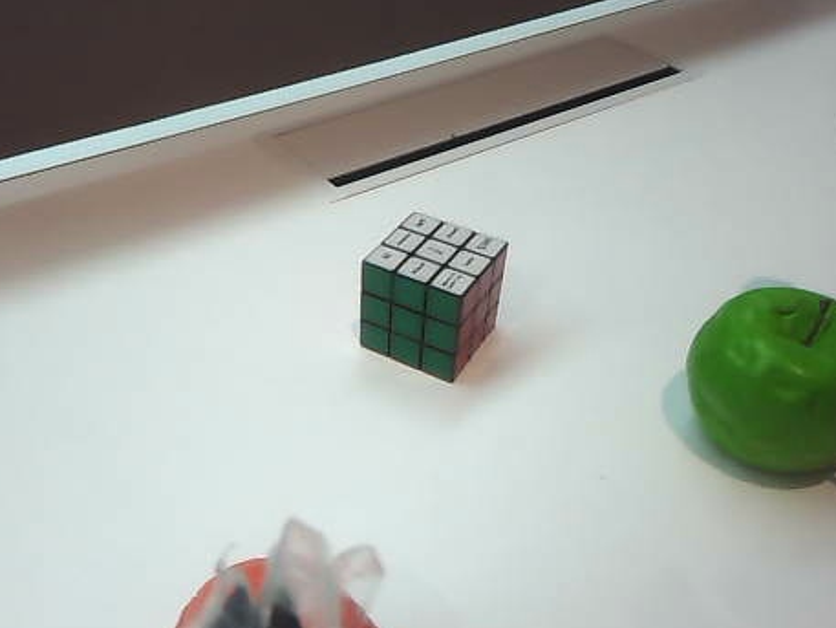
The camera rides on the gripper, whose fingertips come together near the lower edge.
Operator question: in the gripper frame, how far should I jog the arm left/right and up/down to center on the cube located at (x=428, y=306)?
right by 52 mm / down by 127 mm
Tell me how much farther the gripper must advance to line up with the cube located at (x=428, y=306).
293 mm
